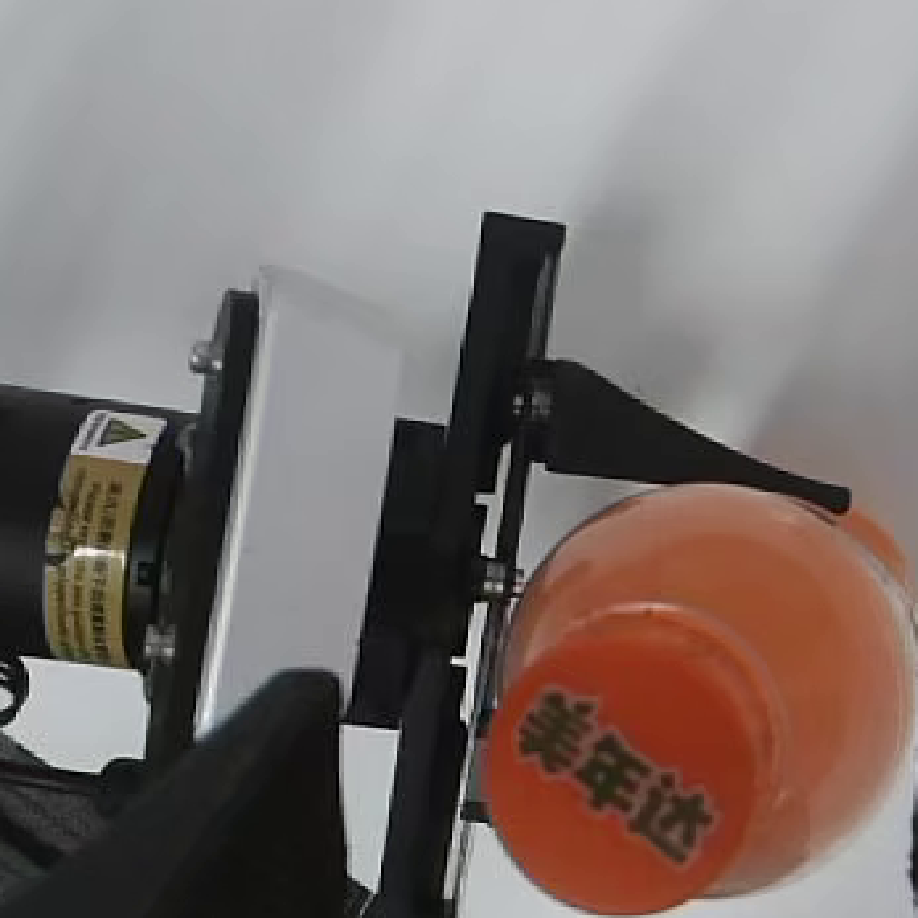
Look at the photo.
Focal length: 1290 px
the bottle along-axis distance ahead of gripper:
14 millimetres.
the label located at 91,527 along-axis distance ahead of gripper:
130 millimetres.
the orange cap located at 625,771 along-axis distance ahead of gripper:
7 millimetres.
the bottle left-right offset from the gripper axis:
Right 8 millimetres.
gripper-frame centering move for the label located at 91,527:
Left 103 millimetres, then down 38 millimetres.
